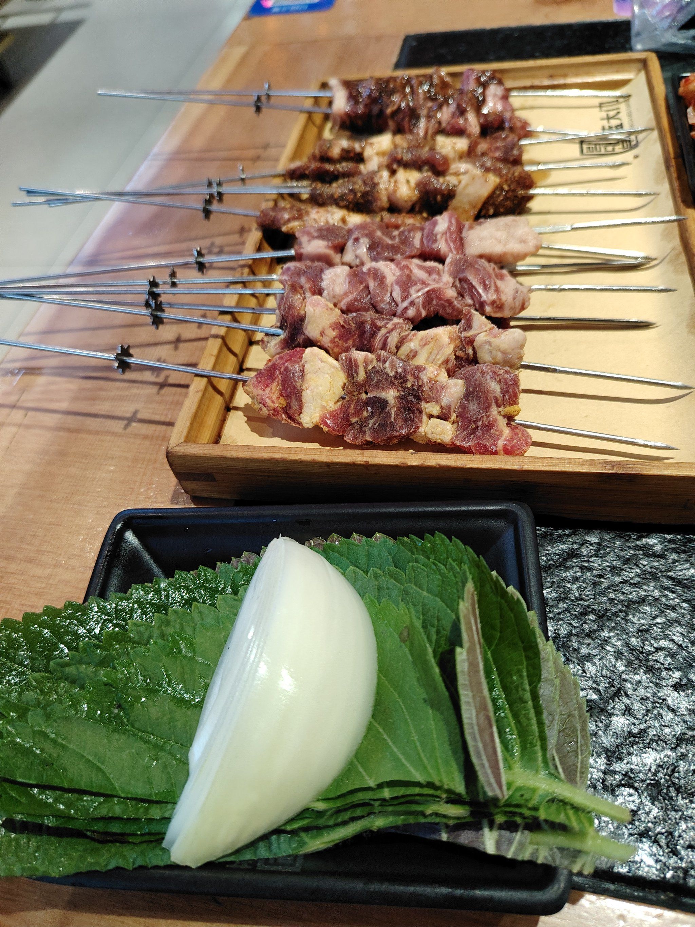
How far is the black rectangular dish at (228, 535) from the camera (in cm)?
22.5
